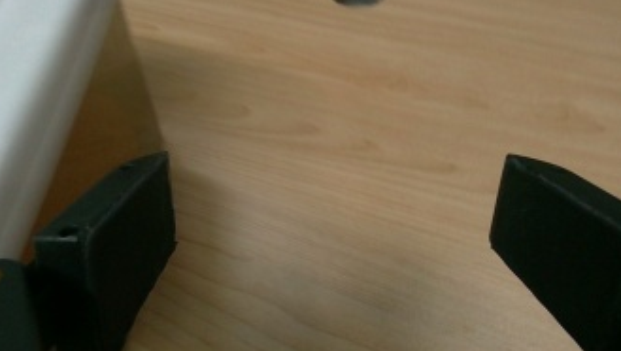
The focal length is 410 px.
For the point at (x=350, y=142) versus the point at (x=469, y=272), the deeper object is the point at (x=350, y=142).
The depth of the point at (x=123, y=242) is 0.07 m.
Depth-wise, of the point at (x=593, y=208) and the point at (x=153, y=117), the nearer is the point at (x=593, y=208).
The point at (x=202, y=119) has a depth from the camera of 0.27 m.
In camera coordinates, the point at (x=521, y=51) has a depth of 0.30 m.
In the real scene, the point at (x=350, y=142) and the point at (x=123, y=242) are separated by 0.19 m, point to point.
